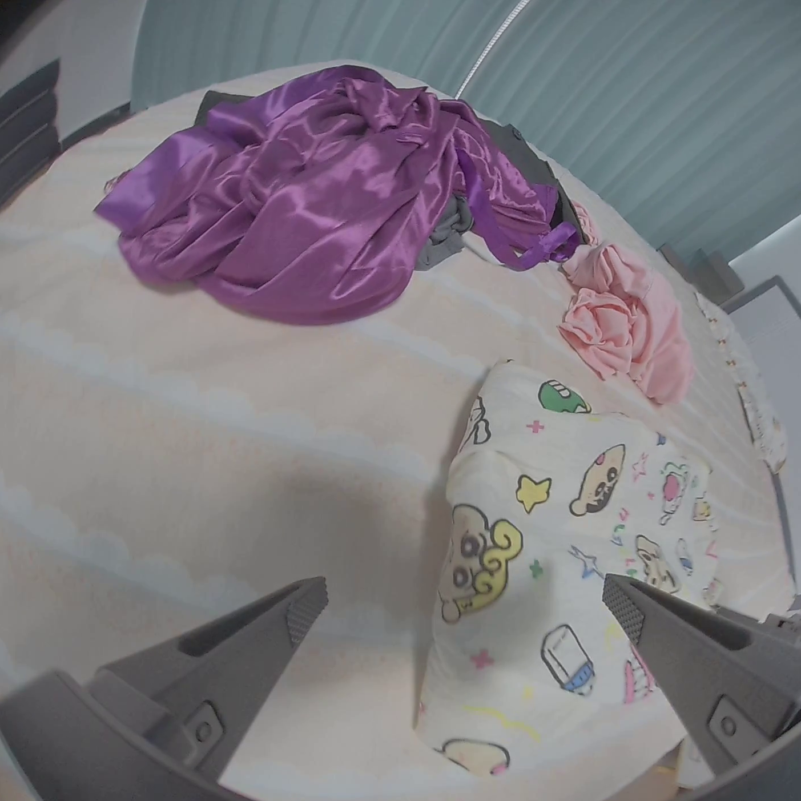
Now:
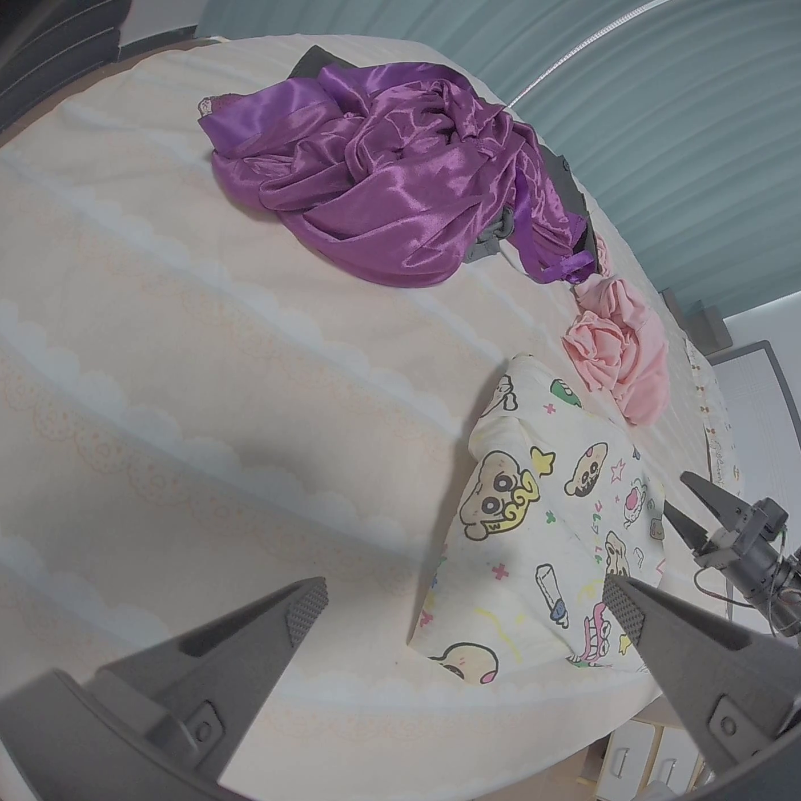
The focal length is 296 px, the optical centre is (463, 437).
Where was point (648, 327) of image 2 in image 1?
[655, 292]
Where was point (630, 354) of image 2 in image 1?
[640, 327]
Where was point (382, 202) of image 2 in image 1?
[288, 232]
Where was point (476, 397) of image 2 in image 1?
[452, 430]
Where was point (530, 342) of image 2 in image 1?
[519, 342]
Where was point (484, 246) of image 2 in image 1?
[445, 245]
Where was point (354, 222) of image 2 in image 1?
[266, 265]
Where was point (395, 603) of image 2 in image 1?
[393, 692]
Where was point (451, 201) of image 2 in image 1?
[373, 206]
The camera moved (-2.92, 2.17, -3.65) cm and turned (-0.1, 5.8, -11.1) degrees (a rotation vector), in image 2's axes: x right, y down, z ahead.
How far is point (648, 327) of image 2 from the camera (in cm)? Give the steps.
Match in image 1: (655, 292)
Lens distortion: too large to triangulate
Depth ≈ 33.4 cm
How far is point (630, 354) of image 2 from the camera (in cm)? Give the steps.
Match in image 1: (640, 327)
Lens distortion: too large to triangulate
Depth ≈ 33.4 cm
